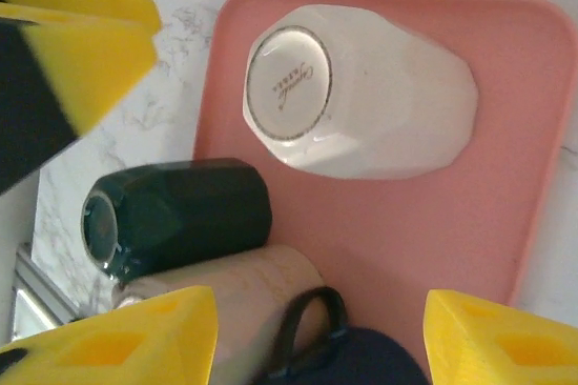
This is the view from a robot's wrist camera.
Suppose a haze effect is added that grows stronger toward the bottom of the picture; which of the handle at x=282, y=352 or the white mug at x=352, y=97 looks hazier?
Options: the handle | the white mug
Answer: the handle
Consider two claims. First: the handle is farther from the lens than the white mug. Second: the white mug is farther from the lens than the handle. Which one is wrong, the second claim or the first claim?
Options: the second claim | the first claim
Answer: the second claim
